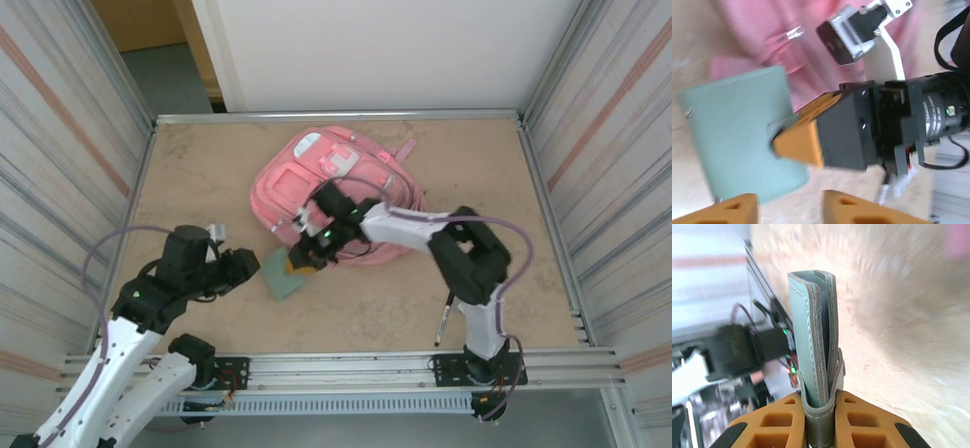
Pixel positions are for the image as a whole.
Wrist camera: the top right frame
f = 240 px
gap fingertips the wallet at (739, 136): 9.6 centimeters
